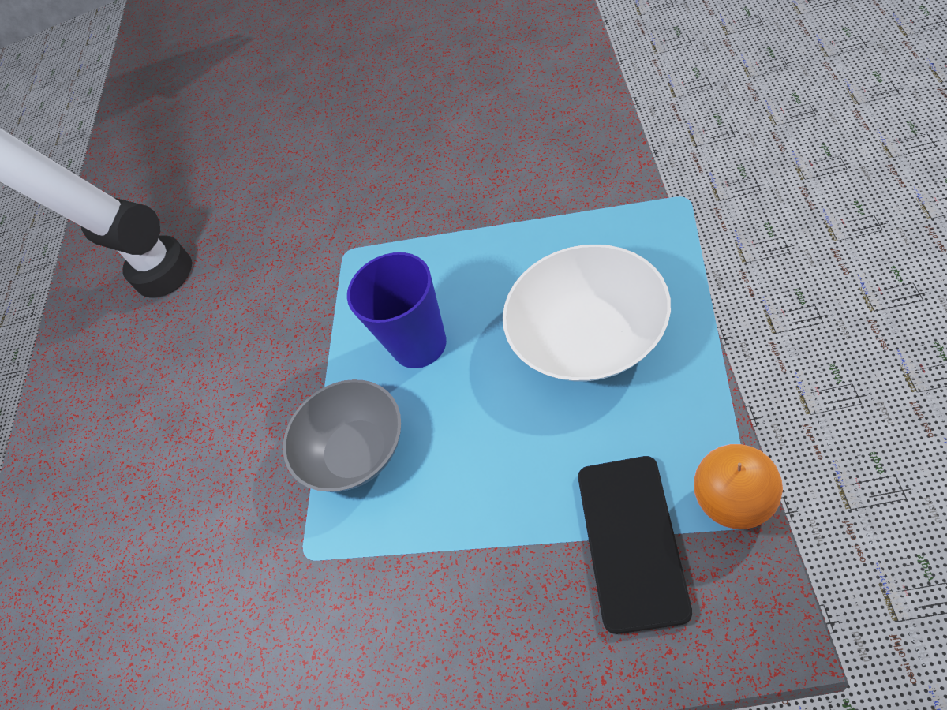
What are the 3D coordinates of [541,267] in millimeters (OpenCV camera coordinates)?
(68, -87, 765)

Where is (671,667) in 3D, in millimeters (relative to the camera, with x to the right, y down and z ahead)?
(148, 233, 576)

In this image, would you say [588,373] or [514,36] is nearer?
[588,373]

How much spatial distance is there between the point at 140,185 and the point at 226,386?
1.329ft

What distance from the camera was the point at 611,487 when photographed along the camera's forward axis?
65.5 centimetres

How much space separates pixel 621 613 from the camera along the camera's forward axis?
0.60 metres

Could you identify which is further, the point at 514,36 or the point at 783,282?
the point at 783,282

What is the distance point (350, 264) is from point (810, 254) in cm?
136.2

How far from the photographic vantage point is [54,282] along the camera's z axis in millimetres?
995

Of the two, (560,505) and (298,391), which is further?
(298,391)

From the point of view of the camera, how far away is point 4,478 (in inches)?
32.81

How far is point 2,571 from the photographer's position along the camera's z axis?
0.77 metres

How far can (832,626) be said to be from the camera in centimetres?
140.5

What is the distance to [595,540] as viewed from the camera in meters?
0.63

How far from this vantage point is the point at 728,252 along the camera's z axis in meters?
1.91

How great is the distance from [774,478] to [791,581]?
3.20 inches

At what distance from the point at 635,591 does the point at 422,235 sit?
46.5 centimetres
